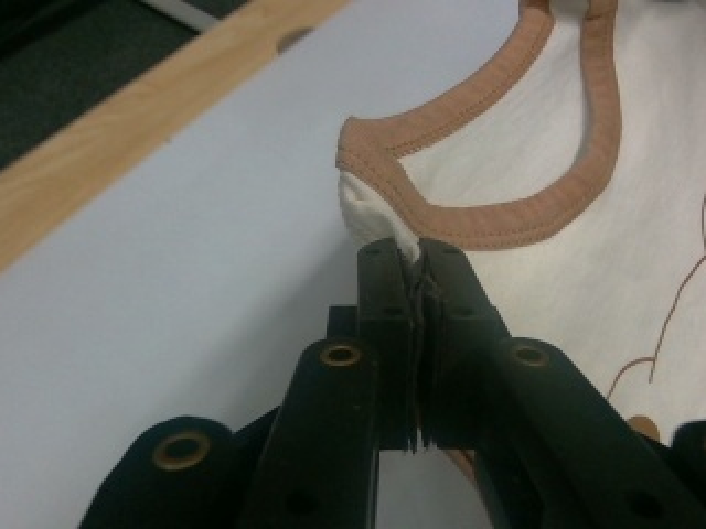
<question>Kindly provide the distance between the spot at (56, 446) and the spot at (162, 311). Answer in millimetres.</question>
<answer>Straight line: 74 millimetres.</answer>
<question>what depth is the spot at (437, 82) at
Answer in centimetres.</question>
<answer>I'd say 32.7 centimetres.</answer>
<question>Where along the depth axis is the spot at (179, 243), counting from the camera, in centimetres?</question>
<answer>Roughly 26.7 centimetres from the viewpoint.</answer>
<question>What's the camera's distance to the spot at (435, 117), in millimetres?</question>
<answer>The spot at (435, 117) sits about 132 millimetres away.</answer>
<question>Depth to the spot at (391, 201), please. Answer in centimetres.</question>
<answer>Maybe 11.0 centimetres.</answer>
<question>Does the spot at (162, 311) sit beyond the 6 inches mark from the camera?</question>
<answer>Yes</answer>
